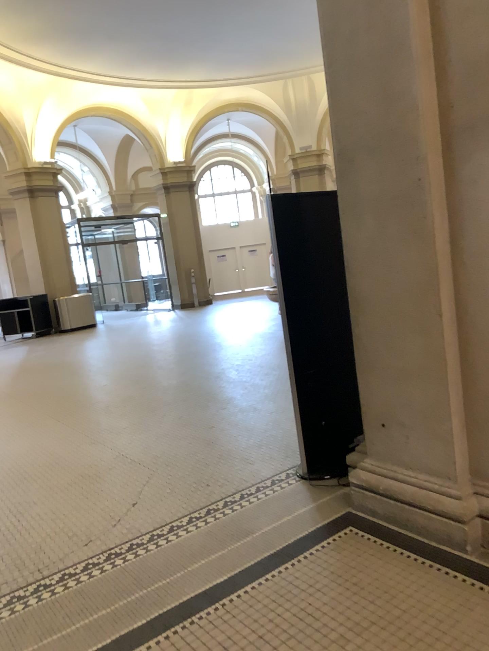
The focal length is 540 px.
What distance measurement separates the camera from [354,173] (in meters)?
2.69

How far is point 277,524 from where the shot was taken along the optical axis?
297cm

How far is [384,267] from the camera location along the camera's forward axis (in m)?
2.65

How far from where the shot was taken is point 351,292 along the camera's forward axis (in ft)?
9.22

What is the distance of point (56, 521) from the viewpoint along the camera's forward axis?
3.35m

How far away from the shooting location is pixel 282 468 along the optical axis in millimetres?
3740

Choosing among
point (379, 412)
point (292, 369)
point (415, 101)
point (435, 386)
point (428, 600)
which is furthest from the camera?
point (292, 369)

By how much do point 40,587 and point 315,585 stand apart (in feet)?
4.38

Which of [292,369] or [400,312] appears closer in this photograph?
[400,312]

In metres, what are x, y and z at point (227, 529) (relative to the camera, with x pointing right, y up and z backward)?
(-0.10, -1.13, -2.99)

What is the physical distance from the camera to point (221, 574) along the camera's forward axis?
8.36ft

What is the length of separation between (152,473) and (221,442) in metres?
0.67

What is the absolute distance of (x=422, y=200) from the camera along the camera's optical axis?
2.40m

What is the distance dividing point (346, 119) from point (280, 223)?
0.84 metres

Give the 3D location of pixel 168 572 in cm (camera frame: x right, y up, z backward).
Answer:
(-38, -121, -264)

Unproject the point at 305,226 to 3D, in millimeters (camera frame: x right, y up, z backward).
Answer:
(377, 610, -3410)

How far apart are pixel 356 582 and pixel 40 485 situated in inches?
100

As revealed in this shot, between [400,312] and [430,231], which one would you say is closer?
[430,231]

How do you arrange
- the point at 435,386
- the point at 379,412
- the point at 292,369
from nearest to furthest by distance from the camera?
the point at 435,386, the point at 379,412, the point at 292,369

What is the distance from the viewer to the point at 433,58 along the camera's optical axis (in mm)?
2371

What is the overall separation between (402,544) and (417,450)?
0.45 m

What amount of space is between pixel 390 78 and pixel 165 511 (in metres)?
2.65

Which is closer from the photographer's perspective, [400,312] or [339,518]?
[400,312]
